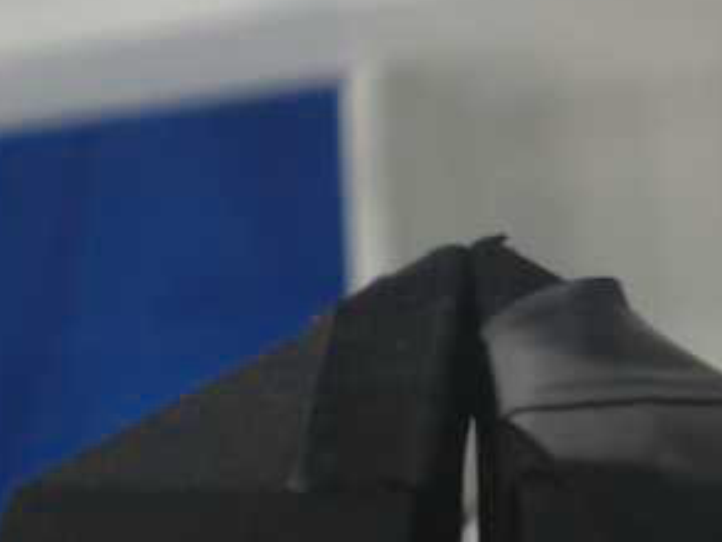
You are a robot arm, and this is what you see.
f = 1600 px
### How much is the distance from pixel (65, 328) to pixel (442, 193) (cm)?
Around 11.0 centimetres, point to point.

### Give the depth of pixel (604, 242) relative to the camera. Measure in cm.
Maybe 38.6 centimetres.

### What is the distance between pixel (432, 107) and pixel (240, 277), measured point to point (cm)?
Somewhere around 6.8 centimetres.

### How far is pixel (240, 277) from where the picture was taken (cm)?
41.8 centimetres or so.

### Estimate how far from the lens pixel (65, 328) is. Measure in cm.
43.2 centimetres.

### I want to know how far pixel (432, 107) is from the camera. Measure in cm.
I'd estimate 39.8 centimetres.

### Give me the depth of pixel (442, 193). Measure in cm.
It's roughly 40.2 centimetres from the lens.

